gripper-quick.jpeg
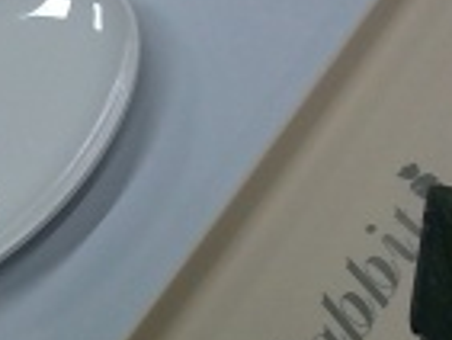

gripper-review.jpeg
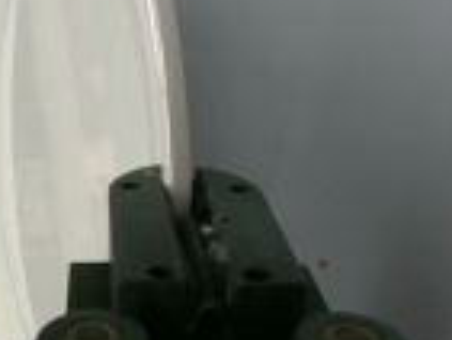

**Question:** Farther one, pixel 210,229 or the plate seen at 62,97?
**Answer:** the plate seen at 62,97

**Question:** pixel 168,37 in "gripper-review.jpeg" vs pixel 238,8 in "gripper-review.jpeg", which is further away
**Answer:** pixel 238,8 in "gripper-review.jpeg"

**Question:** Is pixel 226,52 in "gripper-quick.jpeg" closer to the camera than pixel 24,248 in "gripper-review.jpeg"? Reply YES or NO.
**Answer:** NO

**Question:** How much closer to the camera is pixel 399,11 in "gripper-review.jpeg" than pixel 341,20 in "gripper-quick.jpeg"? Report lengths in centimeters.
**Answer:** 11.1 centimetres

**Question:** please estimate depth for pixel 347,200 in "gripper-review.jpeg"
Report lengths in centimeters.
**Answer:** 17.5 centimetres

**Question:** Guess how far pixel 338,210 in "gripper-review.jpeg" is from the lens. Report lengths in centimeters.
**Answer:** 17.7 centimetres

